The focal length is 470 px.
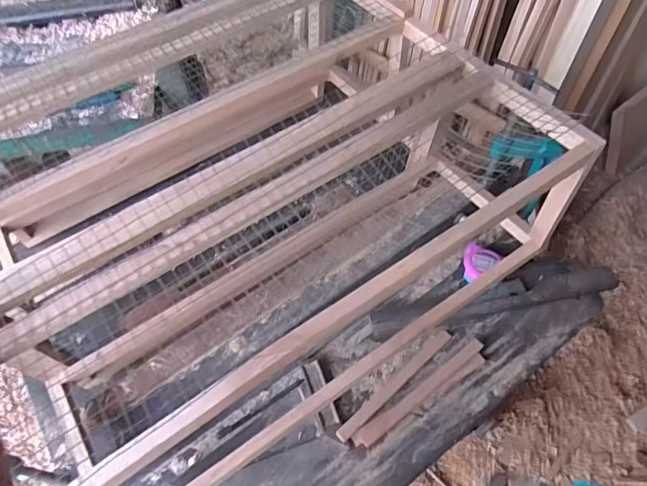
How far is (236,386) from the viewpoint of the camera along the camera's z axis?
392 mm

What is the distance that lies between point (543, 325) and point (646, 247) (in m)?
1.126

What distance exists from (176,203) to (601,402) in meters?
1.320

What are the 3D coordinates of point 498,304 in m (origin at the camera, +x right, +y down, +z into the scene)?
(0.271, 0.095, 0.723)

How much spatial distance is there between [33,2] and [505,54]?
1415 millimetres

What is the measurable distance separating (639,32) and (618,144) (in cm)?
36.0

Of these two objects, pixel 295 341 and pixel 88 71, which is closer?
pixel 295 341

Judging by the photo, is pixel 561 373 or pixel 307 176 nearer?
pixel 307 176

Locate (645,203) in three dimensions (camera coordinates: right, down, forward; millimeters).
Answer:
(1124, -139, 1631)

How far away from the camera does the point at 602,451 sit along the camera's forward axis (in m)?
1.226

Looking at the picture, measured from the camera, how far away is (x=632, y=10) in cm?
124.1

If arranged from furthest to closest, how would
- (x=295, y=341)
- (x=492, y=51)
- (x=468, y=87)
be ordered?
(x=492, y=51) → (x=468, y=87) → (x=295, y=341)

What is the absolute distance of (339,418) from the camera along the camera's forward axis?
0.644m

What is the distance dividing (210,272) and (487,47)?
4.377 feet

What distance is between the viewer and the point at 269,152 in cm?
50.6

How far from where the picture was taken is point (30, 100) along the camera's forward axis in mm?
601

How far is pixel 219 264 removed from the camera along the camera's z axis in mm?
798

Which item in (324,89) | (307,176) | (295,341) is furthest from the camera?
(324,89)

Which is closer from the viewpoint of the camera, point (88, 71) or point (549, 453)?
point (88, 71)

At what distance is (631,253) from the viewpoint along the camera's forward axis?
1.532m

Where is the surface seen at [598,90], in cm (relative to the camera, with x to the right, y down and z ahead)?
(86.1, -47.8, 146.7)

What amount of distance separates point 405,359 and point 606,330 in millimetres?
1001

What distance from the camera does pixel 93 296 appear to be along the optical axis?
0.441 metres
